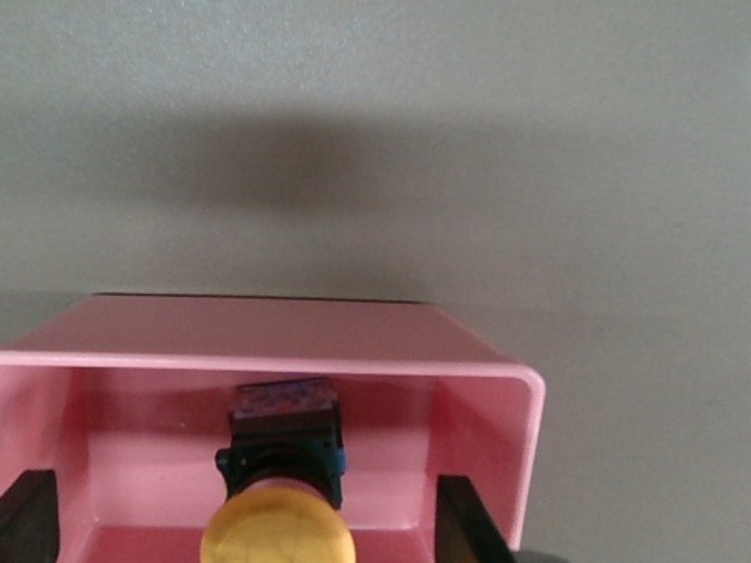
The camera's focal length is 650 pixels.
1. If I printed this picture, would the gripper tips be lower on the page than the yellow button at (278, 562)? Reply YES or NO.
NO.
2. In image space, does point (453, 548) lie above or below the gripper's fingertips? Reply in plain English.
Point (453, 548) appears below the gripper's fingertips in the shot.
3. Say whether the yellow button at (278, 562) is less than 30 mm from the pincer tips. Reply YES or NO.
YES
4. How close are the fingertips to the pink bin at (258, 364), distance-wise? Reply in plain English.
The straight-line distance between the gripper tips and the pink bin at (258, 364) is 3.3 cm.
